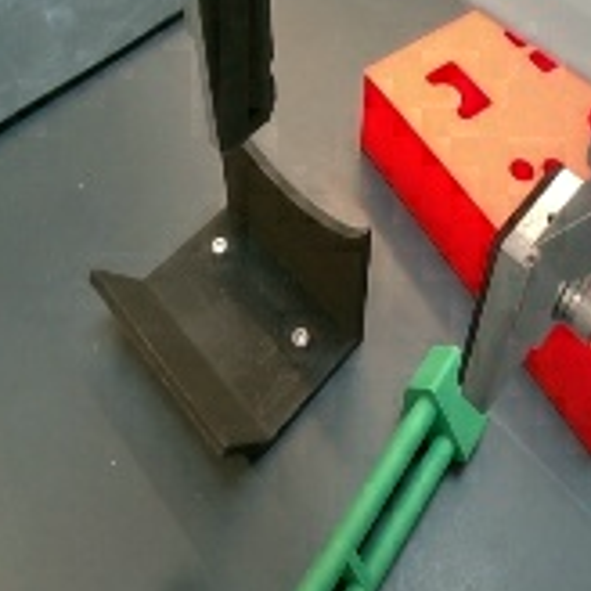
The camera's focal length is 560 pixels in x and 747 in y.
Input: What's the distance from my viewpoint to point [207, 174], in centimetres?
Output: 41.3 cm, roughly.
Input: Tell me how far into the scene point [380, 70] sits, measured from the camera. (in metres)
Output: Somewhere near 0.384 m.
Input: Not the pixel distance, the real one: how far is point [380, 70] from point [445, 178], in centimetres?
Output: roughly 8.1 cm
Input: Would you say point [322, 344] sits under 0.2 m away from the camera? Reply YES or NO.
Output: NO.
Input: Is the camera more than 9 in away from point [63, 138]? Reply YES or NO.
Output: YES.
